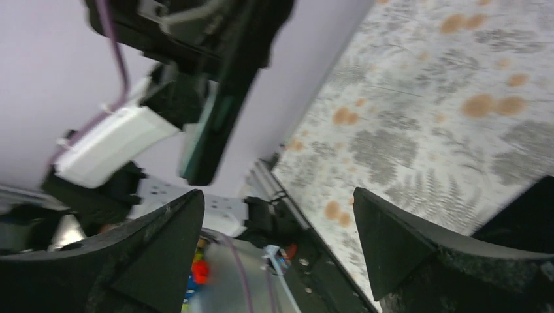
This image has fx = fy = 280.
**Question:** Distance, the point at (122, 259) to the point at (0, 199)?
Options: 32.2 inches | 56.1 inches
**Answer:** 32.2 inches

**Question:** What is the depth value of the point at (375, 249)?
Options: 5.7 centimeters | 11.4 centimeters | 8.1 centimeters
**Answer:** 11.4 centimeters

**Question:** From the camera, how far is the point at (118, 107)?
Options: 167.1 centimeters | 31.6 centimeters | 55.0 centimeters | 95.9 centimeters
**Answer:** 31.6 centimeters

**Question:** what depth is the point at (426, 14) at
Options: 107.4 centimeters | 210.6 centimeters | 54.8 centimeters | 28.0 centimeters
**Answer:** 54.8 centimeters

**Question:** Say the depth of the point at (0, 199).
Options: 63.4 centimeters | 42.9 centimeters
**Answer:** 63.4 centimeters

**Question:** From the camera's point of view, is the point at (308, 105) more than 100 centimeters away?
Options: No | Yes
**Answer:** No

